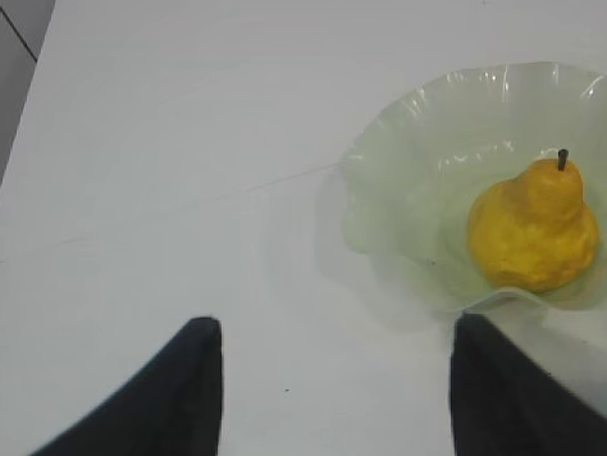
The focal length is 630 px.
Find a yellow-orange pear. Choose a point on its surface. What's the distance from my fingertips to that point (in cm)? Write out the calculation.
Where the fingertips would meet: pixel (335, 361), depth ≈ 12.0 cm
Yellow-orange pear: pixel (537, 232), depth ≈ 35.1 cm
Forward = object depth - fingertip depth = 35.1 - 12.0 = 23.1 cm
Right of the fingertips ≈ 11.6 cm
Down from the fingertips ≈ -1.1 cm
Total distance = √(forward² + right² + down²) = √(23.1² + 11.6² + (-1.1)²) = 25.9 cm
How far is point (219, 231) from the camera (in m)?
0.494
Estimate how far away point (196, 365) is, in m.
0.097
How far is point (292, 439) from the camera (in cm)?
36.3
